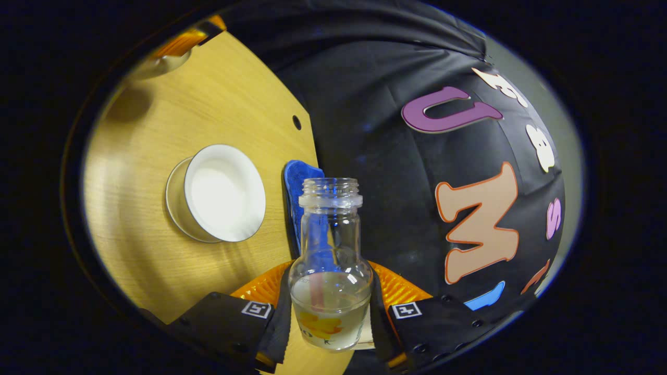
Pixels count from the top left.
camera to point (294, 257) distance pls around 12.2 inches
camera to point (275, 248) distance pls around 10.6 inches
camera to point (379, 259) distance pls around 19.1 inches
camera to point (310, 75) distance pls around 23.2 inches
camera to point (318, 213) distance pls around 4.0 inches
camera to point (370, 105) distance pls around 21.8 inches
